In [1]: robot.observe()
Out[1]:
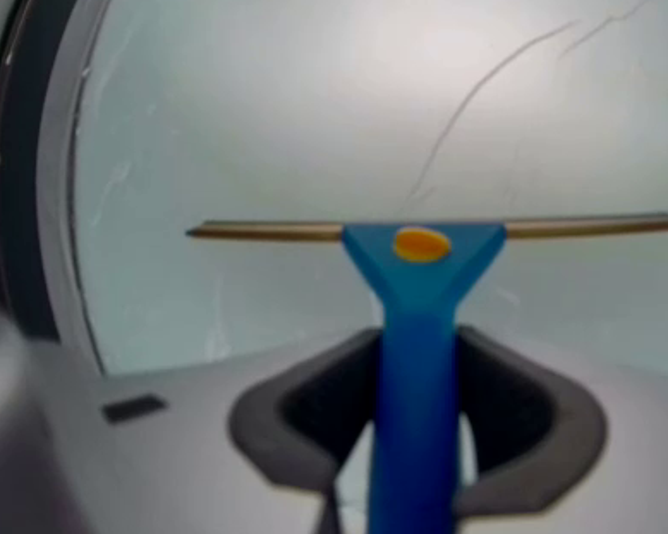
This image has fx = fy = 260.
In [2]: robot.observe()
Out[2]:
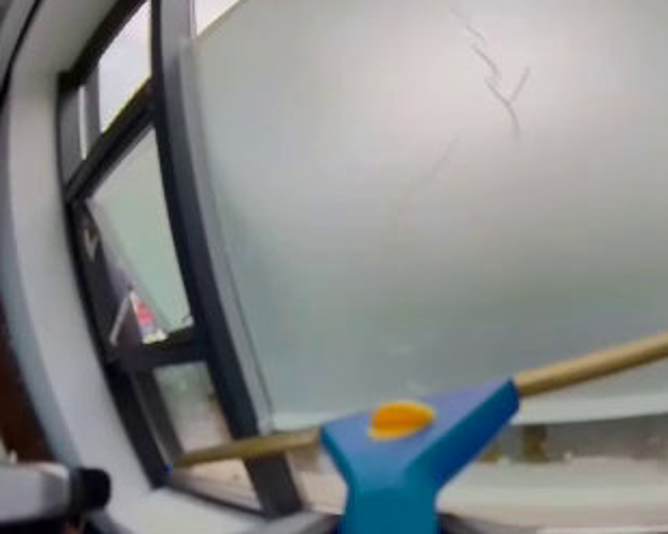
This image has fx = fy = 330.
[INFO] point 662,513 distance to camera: 0.392 meters
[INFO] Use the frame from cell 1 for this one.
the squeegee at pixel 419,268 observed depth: 0.101 meters
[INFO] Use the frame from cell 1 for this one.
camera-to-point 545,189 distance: 0.113 meters
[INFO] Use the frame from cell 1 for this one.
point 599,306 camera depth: 0.117 meters
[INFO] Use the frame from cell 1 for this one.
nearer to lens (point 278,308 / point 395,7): point 395,7
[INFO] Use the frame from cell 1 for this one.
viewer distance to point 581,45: 0.072 meters
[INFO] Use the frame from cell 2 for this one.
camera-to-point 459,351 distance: 0.629 meters
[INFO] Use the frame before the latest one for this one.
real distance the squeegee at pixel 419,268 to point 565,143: 0.123 meters
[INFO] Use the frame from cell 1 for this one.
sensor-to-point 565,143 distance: 0.099 meters
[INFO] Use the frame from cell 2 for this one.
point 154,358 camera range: 1.159 meters
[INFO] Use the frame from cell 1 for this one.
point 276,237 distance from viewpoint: 0.190 meters
